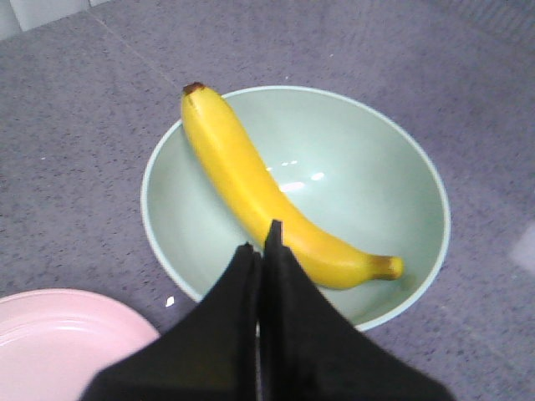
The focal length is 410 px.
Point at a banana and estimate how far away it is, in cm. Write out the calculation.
Pixel: (333, 263)
Edges: (182, 117), (364, 281)
Size in the image = sqrt((364 - 182)^2 + (281 - 117)^2) = 245 px
True size ≈ 16.6 cm
Depth = focal length * true size / size in the image = 410 * 16.6 / 245 = 27.8 cm
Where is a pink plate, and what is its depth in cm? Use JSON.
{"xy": [60, 334], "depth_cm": 28.5}
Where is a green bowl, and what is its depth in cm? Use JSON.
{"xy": [355, 173], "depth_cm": 33.8}
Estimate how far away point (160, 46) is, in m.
0.503
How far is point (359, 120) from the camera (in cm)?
31.8
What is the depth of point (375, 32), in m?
0.550
